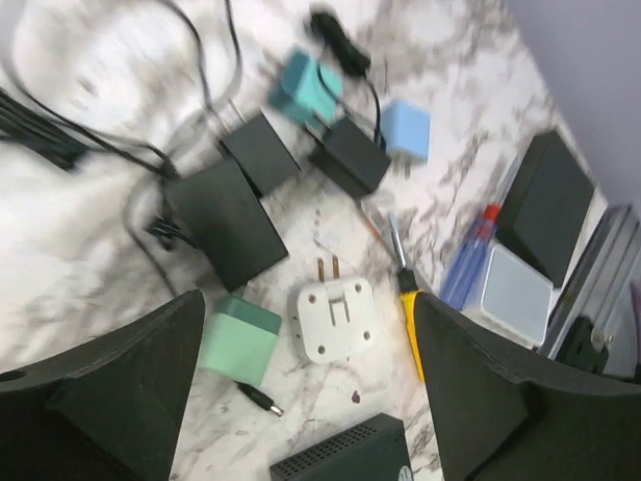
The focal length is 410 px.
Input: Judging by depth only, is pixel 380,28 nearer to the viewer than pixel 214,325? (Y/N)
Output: N
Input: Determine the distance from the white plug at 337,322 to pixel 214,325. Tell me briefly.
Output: Somewhere around 9.6 centimetres.
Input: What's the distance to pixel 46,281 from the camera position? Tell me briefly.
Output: Close to 22.3 centimetres.
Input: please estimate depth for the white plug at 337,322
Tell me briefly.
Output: Maybe 30.0 centimetres.
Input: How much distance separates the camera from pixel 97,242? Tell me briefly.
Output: Estimated at 23.8 centimetres.
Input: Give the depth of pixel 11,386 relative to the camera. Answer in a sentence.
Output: It's roughly 6.7 centimetres from the lens.
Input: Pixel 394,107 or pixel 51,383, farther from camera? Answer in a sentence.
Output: That's pixel 394,107.
